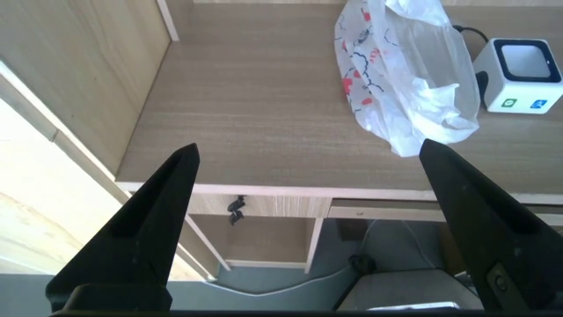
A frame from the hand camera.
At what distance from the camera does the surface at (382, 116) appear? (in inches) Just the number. 16.0
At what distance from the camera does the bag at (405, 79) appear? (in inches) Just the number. 13.4
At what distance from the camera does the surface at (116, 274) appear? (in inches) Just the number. 2.9
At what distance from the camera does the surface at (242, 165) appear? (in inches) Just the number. 16.2
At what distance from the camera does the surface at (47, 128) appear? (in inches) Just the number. 11.4
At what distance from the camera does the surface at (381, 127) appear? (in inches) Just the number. 16.1
